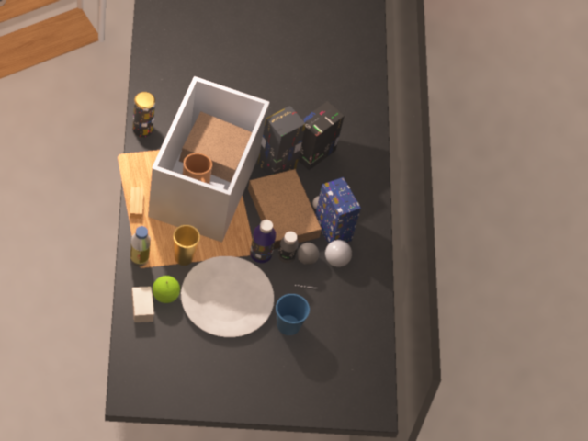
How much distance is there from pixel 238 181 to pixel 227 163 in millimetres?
102

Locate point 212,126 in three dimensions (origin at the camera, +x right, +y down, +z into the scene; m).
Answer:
(-0.206, -0.239, 4.357)

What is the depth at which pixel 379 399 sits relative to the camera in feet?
13.569

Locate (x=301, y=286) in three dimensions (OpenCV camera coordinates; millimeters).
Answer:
(19, 164, 4276)

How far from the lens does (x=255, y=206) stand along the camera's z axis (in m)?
4.383

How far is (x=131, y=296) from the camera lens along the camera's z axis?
4.203 metres

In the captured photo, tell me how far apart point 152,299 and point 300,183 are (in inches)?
20.33

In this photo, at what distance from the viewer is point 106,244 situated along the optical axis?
17.600 ft

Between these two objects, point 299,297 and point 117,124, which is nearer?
point 299,297

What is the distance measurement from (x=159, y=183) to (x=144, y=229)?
12.1cm

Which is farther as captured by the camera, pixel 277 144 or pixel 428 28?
pixel 428 28

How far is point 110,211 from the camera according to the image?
5.432 m

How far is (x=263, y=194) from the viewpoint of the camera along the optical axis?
4362 millimetres

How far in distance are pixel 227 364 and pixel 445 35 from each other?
2.205 m

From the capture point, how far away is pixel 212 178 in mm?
4415

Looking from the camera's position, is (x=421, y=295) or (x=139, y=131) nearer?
(x=421, y=295)

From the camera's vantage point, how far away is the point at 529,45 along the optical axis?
236.37 inches
